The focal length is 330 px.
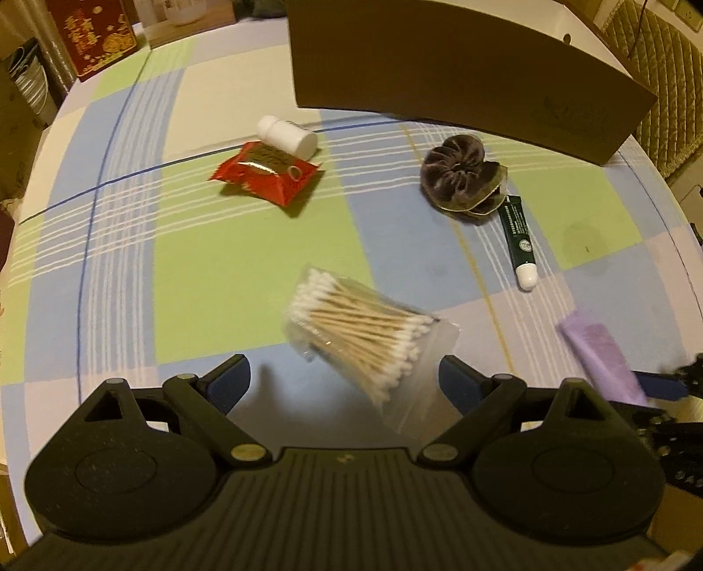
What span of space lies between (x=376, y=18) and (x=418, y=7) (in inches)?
1.24

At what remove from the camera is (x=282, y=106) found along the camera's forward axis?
0.883ft

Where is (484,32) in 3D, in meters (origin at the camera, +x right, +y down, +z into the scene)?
(0.101, -0.179, 0.171)

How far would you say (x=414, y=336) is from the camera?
17.6 centimetres

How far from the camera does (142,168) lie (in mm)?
239

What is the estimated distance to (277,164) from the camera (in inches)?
8.31

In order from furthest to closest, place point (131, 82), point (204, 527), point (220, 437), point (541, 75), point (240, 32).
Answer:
point (240, 32), point (131, 82), point (541, 75), point (220, 437), point (204, 527)

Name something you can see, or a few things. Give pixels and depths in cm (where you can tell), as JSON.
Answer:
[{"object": "white bottle", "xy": [288, 136], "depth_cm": 22.6}, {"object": "checked tablecloth", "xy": [219, 259], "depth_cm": 20.8}, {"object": "green tube", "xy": [519, 239], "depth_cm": 20.7}, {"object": "dark scrunchie", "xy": [462, 175], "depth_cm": 20.1}, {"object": "red snack packet", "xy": [266, 174], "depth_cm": 20.9}, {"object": "red box", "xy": [92, 31]}]

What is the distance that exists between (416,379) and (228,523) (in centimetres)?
15.4

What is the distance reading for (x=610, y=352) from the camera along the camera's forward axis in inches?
6.74

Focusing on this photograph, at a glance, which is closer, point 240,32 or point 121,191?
point 121,191

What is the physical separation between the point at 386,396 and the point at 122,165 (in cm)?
29.5

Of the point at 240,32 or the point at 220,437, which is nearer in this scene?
the point at 220,437

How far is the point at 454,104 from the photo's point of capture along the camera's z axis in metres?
0.245

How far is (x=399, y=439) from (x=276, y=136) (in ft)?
0.733

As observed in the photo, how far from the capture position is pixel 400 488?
5.0 centimetres

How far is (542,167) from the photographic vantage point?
0.256 metres

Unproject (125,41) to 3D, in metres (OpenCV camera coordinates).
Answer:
(-0.319, -0.346, 0.296)
